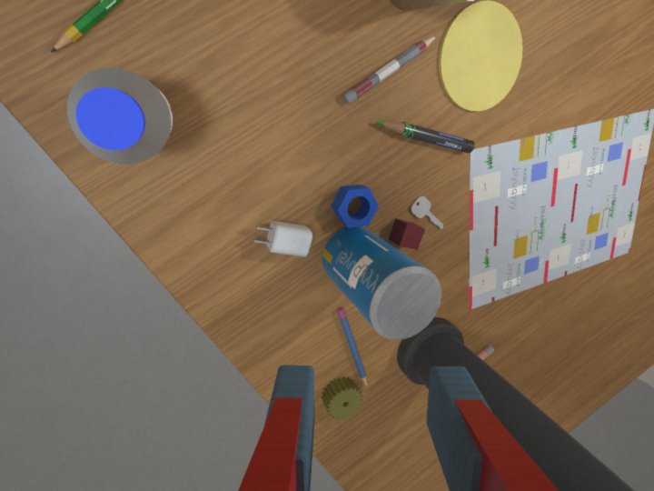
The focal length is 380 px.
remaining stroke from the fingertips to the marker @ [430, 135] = 12 inches
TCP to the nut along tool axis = 12 inches
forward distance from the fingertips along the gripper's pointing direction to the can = 7 inches
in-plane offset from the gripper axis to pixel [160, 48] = left 6 inches, up 5 inches
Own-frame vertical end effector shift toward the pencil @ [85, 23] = up
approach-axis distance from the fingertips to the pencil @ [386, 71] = 12 inches
